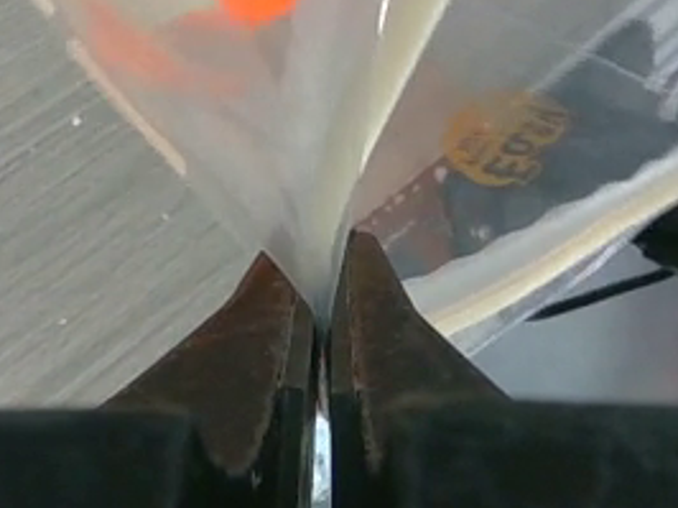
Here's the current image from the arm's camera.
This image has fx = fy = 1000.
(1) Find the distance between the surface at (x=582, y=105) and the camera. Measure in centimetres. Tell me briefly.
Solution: The surface at (x=582, y=105) appears at a camera distance of 58.6cm.
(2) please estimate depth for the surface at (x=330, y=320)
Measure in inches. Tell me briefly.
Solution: The camera sees the surface at (x=330, y=320) at a depth of 4.2in.
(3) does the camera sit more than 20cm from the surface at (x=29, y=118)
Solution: Yes
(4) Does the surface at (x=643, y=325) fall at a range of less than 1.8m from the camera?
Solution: Yes
